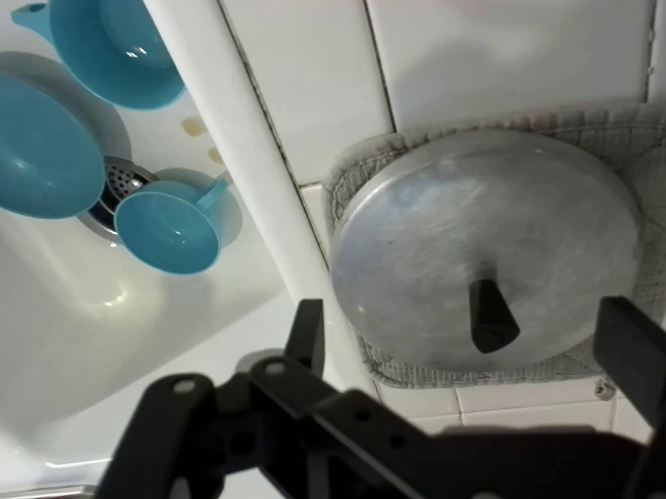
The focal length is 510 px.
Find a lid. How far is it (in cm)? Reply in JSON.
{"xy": [495, 212], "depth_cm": 22.5}
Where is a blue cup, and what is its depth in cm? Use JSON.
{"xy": [168, 217], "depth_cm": 49.1}
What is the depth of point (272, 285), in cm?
55.3
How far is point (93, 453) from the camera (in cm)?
48.2
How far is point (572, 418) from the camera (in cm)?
38.4
